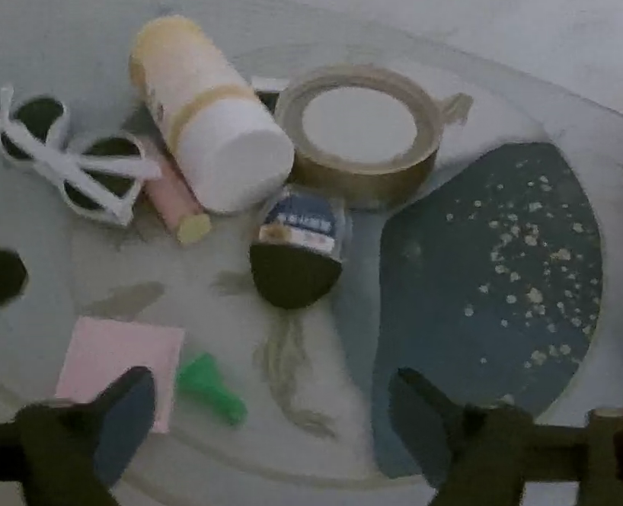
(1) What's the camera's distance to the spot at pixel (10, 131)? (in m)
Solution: Roughly 0.235 metres.
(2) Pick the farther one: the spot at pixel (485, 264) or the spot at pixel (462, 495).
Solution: The spot at pixel (485, 264).
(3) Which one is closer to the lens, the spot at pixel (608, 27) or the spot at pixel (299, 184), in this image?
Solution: The spot at pixel (299, 184).
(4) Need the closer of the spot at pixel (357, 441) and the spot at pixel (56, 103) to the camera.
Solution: The spot at pixel (357, 441).
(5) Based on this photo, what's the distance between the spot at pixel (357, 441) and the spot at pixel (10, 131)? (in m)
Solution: Roughly 0.205 metres.
